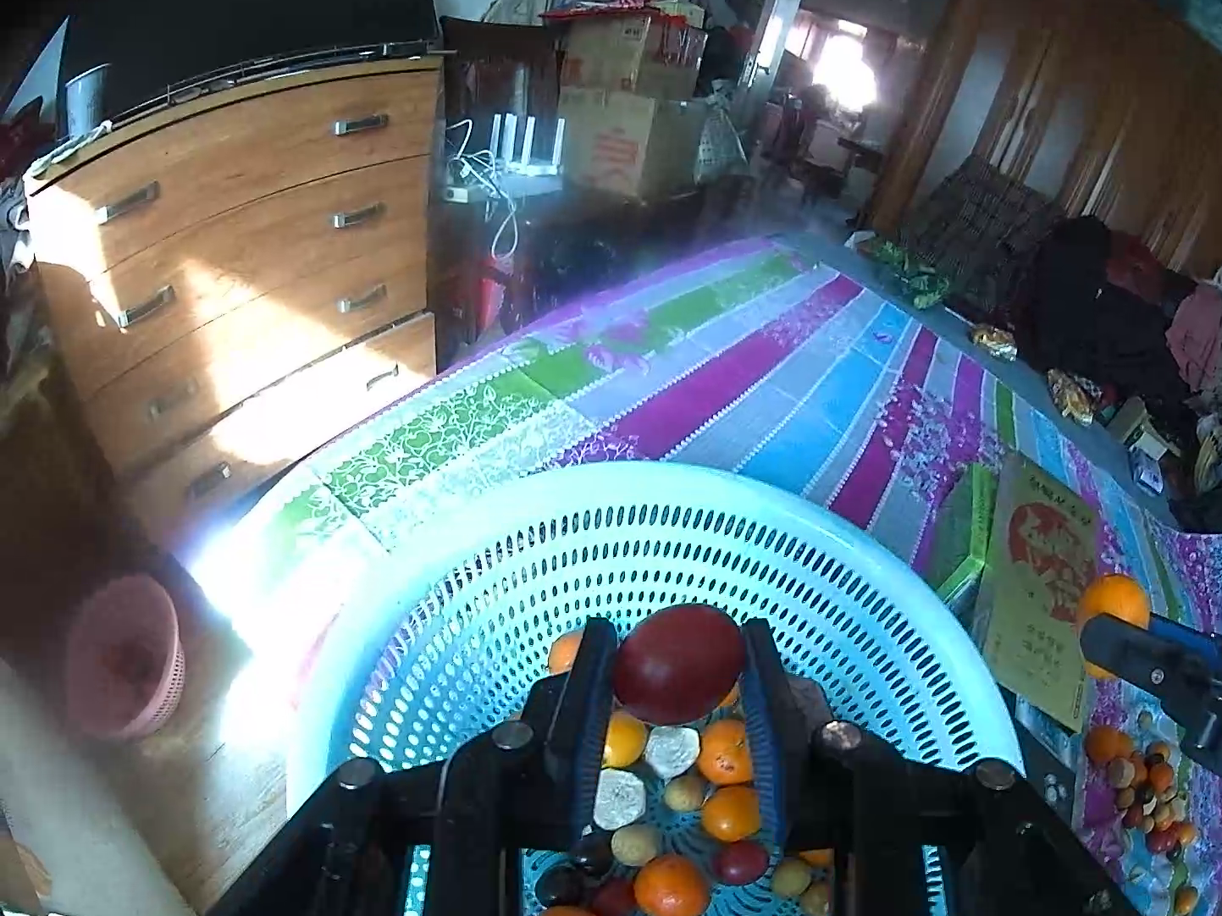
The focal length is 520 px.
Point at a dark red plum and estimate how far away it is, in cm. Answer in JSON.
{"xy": [679, 663], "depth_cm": 10.8}
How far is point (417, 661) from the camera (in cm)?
22.0
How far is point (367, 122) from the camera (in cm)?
58.7
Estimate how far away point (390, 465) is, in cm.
36.7
